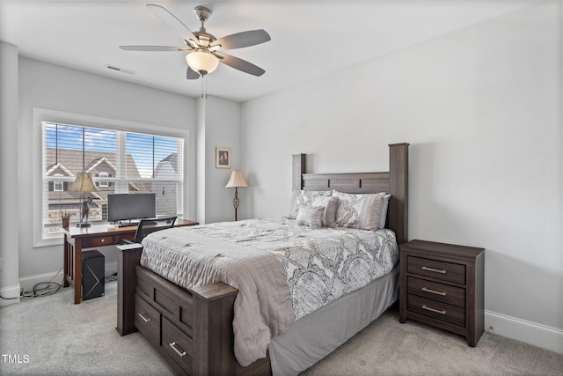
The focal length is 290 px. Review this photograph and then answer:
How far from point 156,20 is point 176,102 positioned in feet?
7.30

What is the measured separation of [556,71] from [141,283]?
369 cm

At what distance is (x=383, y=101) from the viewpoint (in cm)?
329

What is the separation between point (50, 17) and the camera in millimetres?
2547

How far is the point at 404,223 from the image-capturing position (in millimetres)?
3010

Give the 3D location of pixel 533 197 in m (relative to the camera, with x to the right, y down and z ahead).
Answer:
(2.05, 0.08, 2.36)

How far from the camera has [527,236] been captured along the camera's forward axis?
239cm

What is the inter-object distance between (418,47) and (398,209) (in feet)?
5.54

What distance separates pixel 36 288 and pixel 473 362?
14.6 ft

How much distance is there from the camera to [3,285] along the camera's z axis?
3.02 m

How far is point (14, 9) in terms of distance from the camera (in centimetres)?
244

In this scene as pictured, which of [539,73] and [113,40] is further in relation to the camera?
[113,40]

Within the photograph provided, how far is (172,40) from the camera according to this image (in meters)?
2.92

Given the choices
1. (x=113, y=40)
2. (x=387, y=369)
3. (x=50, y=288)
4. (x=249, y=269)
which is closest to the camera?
(x=249, y=269)

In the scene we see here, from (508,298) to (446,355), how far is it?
0.83 m

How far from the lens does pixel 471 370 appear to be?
6.57ft

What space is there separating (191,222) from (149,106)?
6.13 feet

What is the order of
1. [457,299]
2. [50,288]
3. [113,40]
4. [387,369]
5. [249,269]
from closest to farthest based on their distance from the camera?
[249,269], [387,369], [457,299], [113,40], [50,288]

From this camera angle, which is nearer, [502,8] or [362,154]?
[502,8]

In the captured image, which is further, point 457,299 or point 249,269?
point 457,299

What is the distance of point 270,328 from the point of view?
168cm

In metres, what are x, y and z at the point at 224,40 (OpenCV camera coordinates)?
(-0.44, -1.14, 2.26)

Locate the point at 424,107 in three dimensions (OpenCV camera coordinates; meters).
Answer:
(1.47, -0.82, 2.98)
